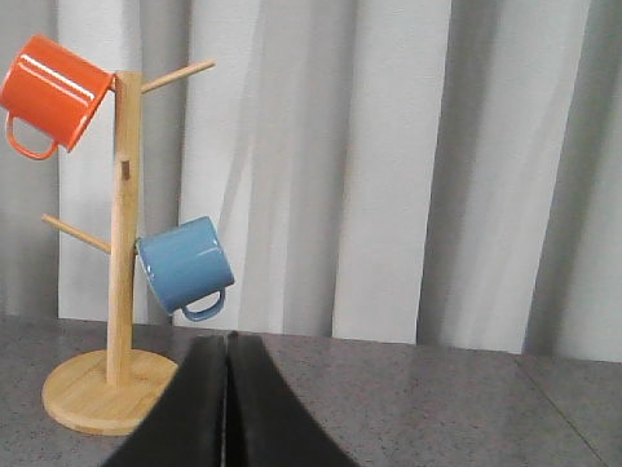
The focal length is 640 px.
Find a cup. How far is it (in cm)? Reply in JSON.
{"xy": [53, 88], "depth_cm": 48.8}
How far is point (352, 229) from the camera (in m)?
0.69
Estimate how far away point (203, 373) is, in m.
0.10
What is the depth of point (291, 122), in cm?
66.8
